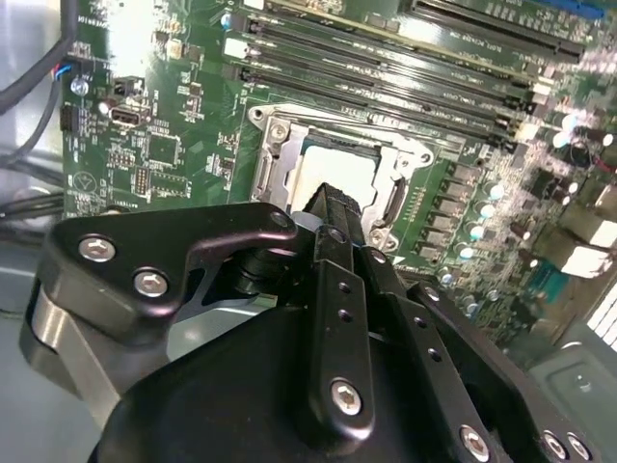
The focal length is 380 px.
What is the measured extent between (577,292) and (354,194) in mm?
153

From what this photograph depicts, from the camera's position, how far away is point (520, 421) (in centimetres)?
8.6

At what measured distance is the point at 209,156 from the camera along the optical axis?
0.680 ft

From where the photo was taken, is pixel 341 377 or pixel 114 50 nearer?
pixel 341 377

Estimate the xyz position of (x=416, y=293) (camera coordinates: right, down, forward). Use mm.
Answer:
(35, 21, 121)

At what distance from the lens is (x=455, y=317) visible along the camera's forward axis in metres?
0.12

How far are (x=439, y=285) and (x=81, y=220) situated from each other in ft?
0.71

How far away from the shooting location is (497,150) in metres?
0.21

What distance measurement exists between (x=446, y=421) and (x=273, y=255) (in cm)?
6.1

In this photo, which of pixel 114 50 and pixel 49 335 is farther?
pixel 114 50

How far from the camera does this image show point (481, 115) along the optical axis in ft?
0.66

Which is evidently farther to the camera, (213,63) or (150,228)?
(213,63)

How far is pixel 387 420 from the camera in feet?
0.23

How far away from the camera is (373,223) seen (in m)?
0.23

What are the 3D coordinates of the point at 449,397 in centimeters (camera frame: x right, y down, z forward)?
(2.8, 3.3, 7.4)

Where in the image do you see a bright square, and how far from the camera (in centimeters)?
(333,167), 20.5 centimeters

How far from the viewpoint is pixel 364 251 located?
13.5cm

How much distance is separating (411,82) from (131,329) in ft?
0.58
